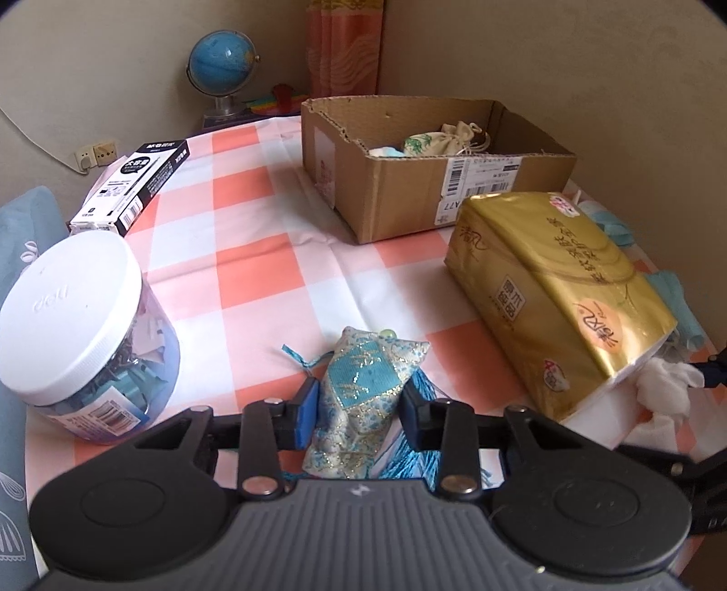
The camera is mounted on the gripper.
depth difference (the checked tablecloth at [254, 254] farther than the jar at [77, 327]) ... 128 millimetres
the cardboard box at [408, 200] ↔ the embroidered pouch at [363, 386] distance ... 142 millimetres
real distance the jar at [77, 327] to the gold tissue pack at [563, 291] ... 225 millimetres
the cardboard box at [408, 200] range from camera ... 223 millimetres
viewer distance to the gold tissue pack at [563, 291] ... 145 millimetres
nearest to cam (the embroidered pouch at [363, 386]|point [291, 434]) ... Point [291, 434]
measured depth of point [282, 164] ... 318 millimetres
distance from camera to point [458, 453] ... 72 millimetres
